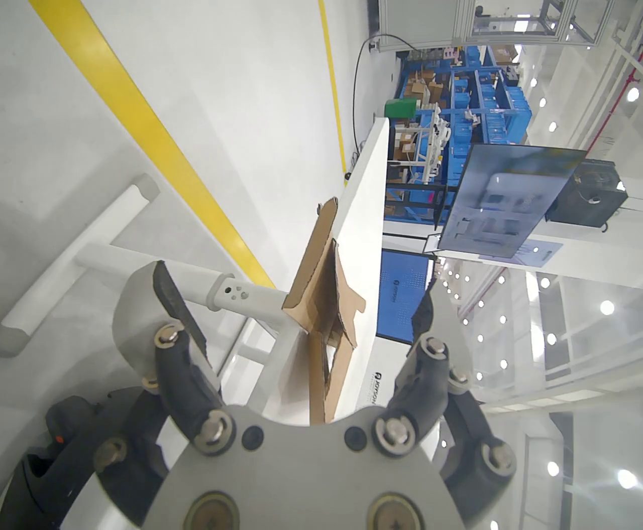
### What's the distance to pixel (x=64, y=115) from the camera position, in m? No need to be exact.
Around 0.44m.

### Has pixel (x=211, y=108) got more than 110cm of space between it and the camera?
No.

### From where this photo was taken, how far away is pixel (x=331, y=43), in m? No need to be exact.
Around 1.54m.

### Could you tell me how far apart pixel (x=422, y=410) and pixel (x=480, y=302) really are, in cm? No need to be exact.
Around 742cm.

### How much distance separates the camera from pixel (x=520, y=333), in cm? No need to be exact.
Around 478cm.

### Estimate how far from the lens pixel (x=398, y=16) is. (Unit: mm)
Around 2149mm.

